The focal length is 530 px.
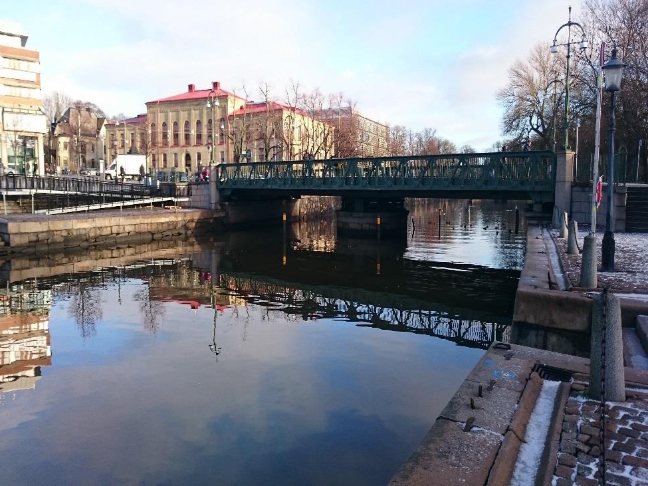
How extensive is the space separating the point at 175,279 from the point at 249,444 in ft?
49.9

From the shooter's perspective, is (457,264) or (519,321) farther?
(457,264)

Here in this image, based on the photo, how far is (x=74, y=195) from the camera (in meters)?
41.0

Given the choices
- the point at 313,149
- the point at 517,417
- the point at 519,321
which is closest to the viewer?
the point at 517,417

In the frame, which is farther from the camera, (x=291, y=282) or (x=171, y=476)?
(x=291, y=282)

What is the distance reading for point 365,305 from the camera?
17.3 meters

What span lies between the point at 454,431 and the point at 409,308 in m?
11.8

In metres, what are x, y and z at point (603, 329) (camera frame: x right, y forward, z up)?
(3.12, 5.92, -0.96)

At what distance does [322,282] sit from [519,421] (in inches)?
641

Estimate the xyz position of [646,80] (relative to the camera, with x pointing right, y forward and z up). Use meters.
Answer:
(21.82, 35.96, 10.98)

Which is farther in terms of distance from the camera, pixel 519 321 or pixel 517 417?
pixel 519 321

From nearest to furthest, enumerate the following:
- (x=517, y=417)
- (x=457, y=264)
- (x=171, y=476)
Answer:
1. (x=517, y=417)
2. (x=171, y=476)
3. (x=457, y=264)

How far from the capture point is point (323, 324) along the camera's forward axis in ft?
48.4

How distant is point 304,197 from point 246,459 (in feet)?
161

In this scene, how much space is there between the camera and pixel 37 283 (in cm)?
2047

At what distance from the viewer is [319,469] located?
692cm

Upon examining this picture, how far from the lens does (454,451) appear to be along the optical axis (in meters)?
4.98

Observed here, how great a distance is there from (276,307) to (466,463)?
12441 millimetres

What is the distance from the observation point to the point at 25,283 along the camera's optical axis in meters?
20.4

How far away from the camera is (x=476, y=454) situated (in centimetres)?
490

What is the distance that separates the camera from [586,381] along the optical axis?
261 inches

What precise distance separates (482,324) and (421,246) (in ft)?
64.7

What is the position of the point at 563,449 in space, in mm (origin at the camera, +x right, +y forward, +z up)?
(2276, 5054, -1959)
